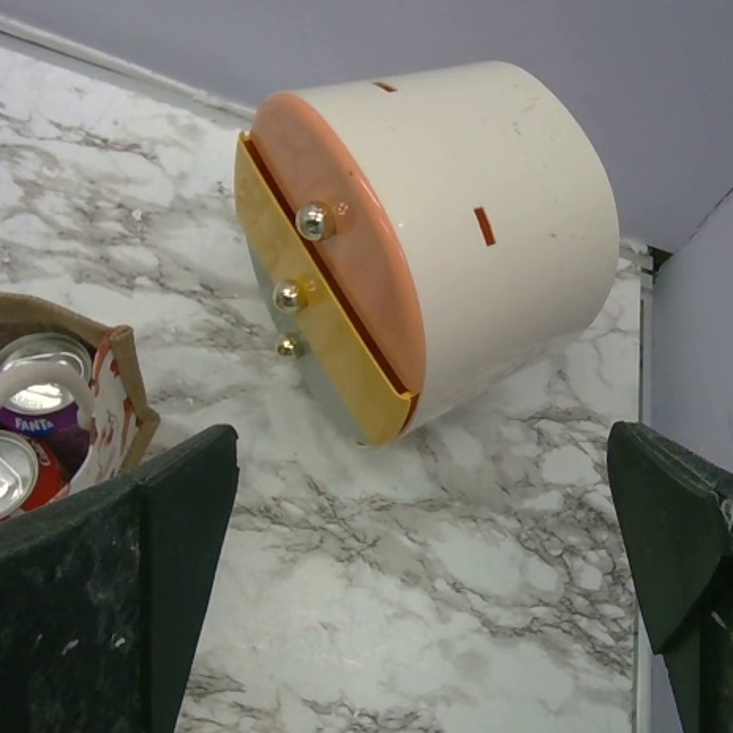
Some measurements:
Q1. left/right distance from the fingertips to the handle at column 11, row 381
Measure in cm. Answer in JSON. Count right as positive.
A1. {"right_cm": -16.3}

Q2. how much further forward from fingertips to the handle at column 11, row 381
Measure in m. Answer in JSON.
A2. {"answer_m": 0.066}

